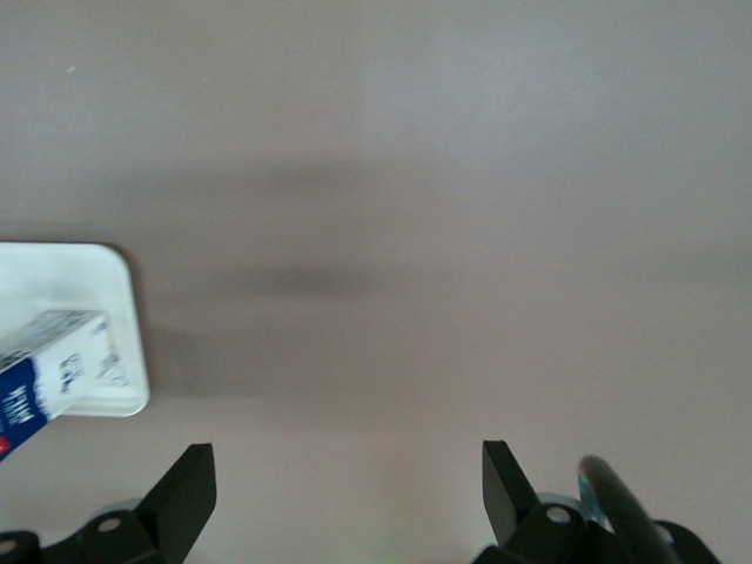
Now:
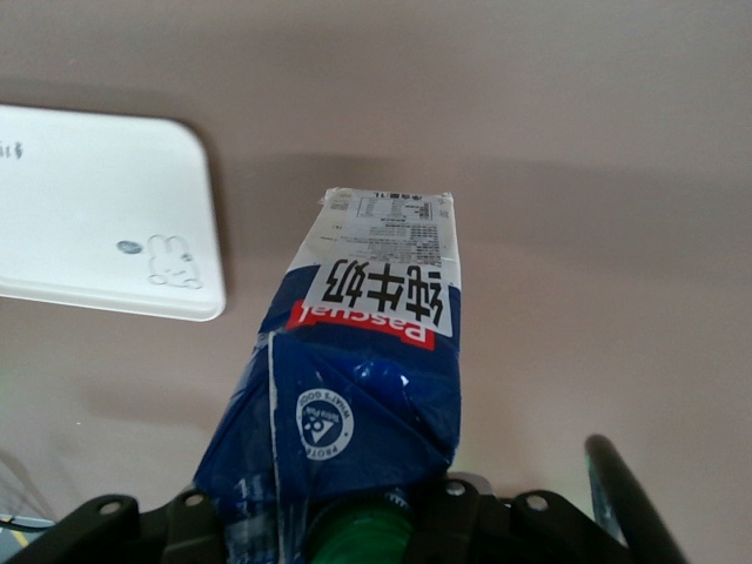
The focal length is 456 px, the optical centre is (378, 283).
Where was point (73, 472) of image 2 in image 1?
out of view
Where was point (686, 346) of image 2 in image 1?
[548, 402]
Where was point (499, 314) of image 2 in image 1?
[387, 387]
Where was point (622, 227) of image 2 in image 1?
[467, 304]
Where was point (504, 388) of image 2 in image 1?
[405, 458]
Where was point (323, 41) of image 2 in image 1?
[216, 181]
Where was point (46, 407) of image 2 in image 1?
out of view
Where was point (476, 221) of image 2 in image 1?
[352, 309]
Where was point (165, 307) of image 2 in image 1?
[93, 405]
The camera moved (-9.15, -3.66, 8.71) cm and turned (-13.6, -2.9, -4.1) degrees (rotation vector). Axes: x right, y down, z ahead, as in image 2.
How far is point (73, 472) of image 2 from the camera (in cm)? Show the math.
Same point in image 1: out of view, so can't triangulate
Depth by eye ≈ 74.5 cm
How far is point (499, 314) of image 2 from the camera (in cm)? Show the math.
Same point in image 1: (387, 387)
Lens distortion: small
Corrected for the turn = (387, 387) rotated by (13.6, 2.9, 4.1) degrees = (406, 278)
Parallax in x = 406 − 499 = -93 px
Pixels from centre = 406 − 378 = 28 px
Depth = (focal length × move right − pixels from centre × move ahead) / parallax = (456 × (-9.15) − 28 × 8.71) / (-93) = (-4172.4 − 243.88) / (-93) = -4416.28 / (-93) = 47.5 cm
